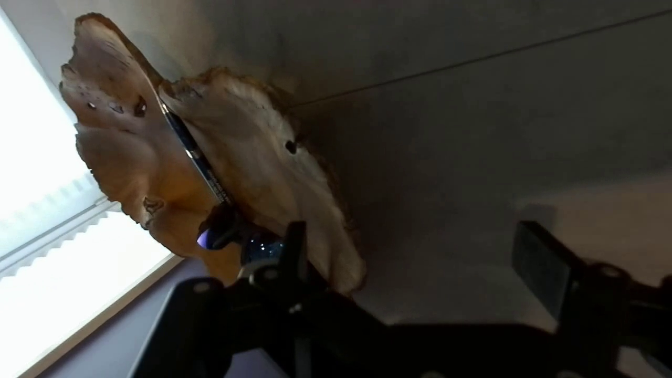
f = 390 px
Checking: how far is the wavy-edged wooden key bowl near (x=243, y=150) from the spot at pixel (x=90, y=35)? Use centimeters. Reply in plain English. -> approx 12.8 centimetres
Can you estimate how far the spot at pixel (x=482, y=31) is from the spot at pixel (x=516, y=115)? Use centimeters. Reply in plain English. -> Roughly 4.7 centimetres in a straight line.
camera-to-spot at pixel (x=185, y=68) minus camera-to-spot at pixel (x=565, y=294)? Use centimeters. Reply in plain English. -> The spot at pixel (x=185, y=68) sits 19.3 centimetres further back.
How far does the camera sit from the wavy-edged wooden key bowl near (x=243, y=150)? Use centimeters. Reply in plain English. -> About 30.8 centimetres.
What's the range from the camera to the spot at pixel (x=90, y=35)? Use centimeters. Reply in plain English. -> 26.4 centimetres from the camera.
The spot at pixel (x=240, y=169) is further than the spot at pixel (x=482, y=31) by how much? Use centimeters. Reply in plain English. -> 13.8 centimetres behind.
